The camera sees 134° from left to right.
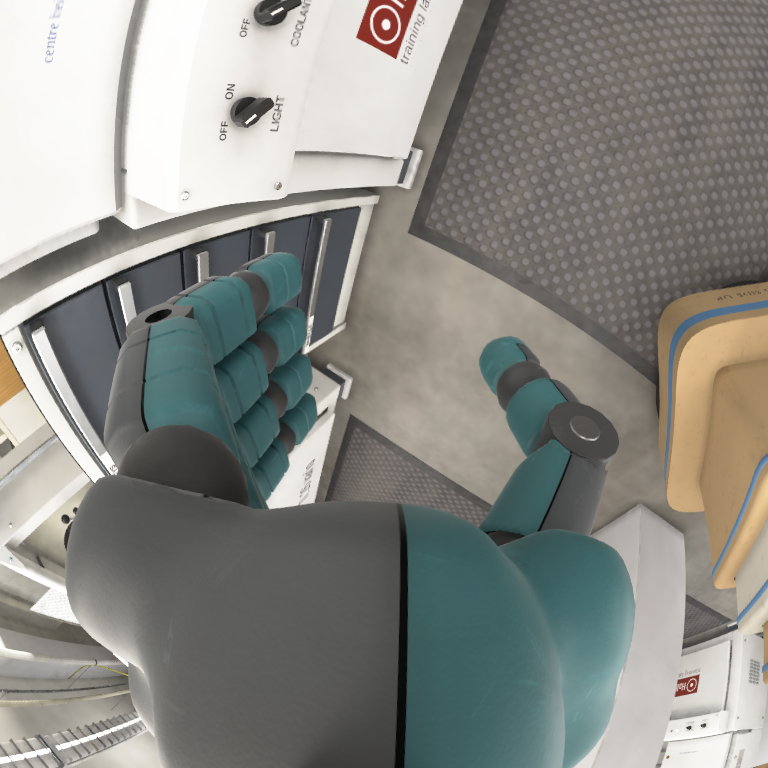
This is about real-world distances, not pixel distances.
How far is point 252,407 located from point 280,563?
0.398 feet

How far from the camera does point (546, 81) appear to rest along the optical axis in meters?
0.422

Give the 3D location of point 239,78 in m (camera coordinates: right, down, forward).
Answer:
(-0.110, -0.232, 0.155)

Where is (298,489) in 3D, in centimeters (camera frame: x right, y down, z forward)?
(-35.1, 43.3, 127.3)

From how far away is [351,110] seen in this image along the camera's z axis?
372mm

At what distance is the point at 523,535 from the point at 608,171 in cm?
76.0

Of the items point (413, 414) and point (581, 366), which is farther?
point (413, 414)

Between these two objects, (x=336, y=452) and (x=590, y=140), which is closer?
(x=590, y=140)

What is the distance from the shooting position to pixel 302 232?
616 mm

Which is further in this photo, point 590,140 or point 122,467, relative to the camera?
point 590,140

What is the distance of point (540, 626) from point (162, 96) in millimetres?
327

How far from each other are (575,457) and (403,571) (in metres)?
0.091

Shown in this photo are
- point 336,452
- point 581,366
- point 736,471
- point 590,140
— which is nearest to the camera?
point 736,471

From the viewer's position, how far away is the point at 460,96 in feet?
1.754

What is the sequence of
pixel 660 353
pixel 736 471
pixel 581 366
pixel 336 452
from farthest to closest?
pixel 336 452, pixel 581 366, pixel 660 353, pixel 736 471

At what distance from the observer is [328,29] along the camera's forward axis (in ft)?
0.754

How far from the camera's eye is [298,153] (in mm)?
397

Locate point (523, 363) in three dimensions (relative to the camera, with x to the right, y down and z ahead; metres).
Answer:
(0.065, -0.010, 0.145)

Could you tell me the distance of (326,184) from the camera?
19.37 inches

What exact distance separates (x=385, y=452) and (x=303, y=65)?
125.9 centimetres

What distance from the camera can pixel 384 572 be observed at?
0.027m

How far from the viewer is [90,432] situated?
353 mm

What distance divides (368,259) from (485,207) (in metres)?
0.375
